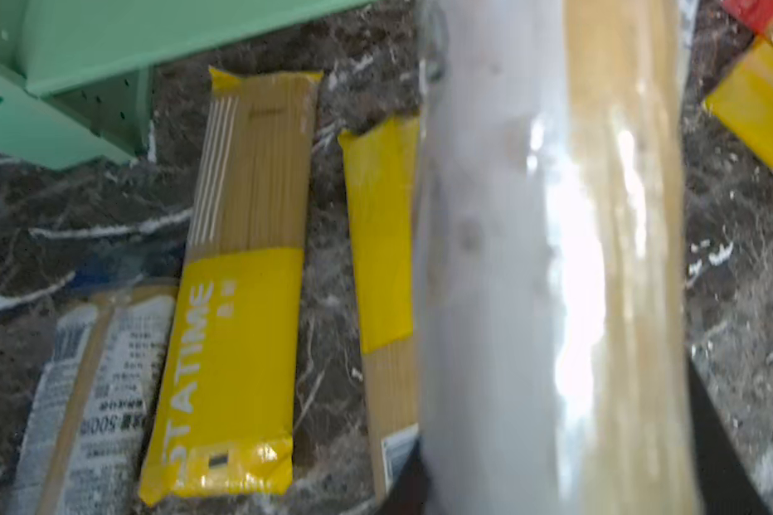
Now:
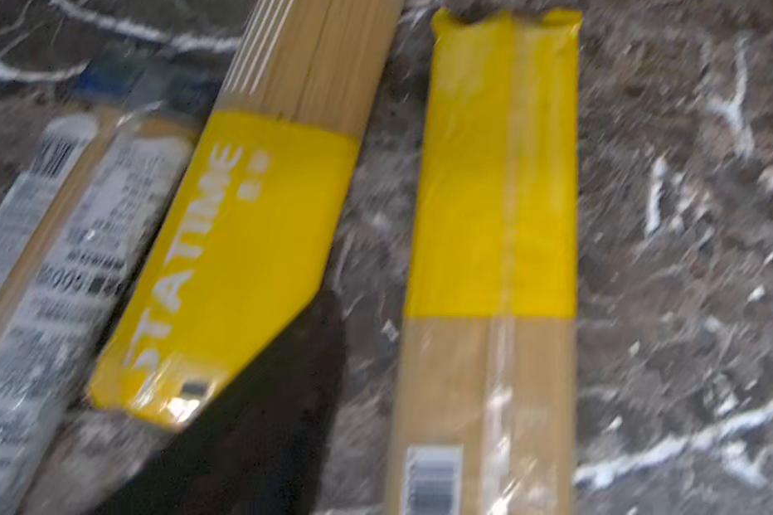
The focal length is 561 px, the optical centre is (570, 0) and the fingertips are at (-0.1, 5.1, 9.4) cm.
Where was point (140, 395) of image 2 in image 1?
[178, 480]
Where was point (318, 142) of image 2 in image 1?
[270, 258]
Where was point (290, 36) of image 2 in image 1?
[230, 189]
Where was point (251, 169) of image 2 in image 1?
[223, 295]
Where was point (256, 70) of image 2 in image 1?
[210, 223]
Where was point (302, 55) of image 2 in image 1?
[242, 200]
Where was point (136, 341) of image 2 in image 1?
[166, 444]
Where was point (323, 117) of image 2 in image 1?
[269, 238]
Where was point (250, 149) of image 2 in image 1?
[219, 281]
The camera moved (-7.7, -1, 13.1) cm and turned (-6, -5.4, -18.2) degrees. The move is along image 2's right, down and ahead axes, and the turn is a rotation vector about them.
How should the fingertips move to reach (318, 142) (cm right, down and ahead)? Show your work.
In image 1: (270, 258)
Lens distortion: small, but non-square pixels can throw off triangulation
Depth ≈ 29.1 cm
Right of the camera ≈ -13.0 cm
Down from the camera ≈ 6.9 cm
Offset = (right, down, depth) − fingertips = (-13.0, 6.9, 29.1) − (-0.1, 5.1, 9.4) = (-12.9, 1.8, 19.7) cm
Between the fingers? no
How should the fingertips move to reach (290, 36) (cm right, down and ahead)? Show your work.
In image 1: (230, 189)
Lens distortion: small, but non-square pixels can throw off triangulation
Depth ≈ 31.1 cm
Right of the camera = (x − centre x) × depth ÷ focal length = (290 − 570) × 31.1 ÷ 561 = -15.5 cm
Down from the camera = (y − centre y) × depth ÷ focal length = (36 − 0) × 31.1 ÷ 561 = 2.0 cm
Offset = (right, down, depth) − fingertips = (-15.5, 2.0, 31.1) − (-0.1, 5.1, 9.4) = (-15.4, -3.1, 21.7) cm
Between the fingers? no
